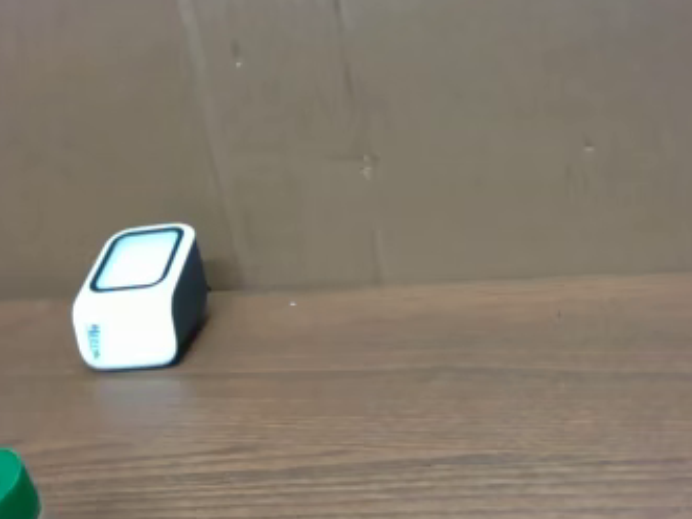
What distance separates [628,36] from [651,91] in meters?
0.047

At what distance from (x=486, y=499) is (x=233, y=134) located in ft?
1.391

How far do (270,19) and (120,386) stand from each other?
0.337 m

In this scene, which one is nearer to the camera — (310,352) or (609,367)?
(609,367)

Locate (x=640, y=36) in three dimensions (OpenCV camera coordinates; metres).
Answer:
(0.228, -0.171, 0.529)

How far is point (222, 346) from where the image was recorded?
23.52 inches

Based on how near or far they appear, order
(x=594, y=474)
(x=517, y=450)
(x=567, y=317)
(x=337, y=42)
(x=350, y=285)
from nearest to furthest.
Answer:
(x=594, y=474)
(x=517, y=450)
(x=567, y=317)
(x=337, y=42)
(x=350, y=285)

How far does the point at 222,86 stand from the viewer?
25.12 inches

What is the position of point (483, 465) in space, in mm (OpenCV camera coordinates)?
(81, 121, 390)

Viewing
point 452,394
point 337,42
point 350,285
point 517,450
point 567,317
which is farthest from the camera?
point 350,285

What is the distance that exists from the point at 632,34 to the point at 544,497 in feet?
1.200

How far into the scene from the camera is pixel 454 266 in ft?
2.122

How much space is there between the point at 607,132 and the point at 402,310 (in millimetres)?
227

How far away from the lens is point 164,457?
45.1 cm

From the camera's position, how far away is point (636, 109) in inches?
21.68

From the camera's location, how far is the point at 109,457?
46.1cm

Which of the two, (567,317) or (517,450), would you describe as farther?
(567,317)

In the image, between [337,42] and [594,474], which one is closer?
[594,474]

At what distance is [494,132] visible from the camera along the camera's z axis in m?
0.589

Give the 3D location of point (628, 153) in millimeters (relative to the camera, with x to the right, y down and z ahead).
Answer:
(235, -87, 566)

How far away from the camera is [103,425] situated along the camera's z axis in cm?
50.2

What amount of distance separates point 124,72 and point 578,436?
52.2 centimetres

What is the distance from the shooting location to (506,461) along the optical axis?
0.391m
